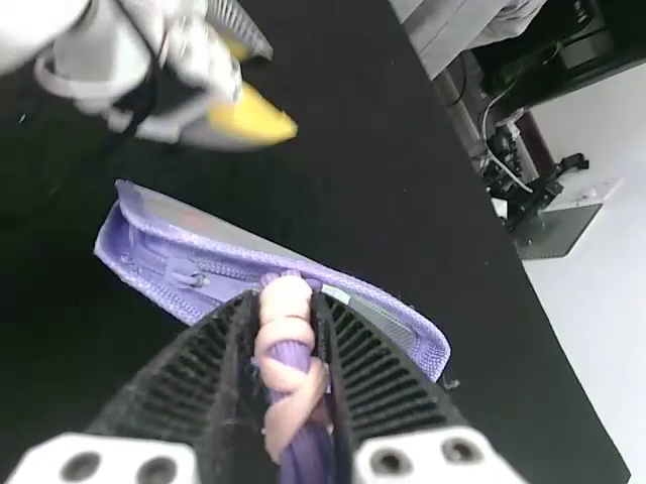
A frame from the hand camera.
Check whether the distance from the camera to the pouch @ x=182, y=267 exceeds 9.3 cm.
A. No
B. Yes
B.
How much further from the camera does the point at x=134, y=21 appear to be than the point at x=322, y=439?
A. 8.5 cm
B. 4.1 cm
B.
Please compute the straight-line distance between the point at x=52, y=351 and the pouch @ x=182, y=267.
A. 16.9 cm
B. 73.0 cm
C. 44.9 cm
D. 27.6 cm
A.
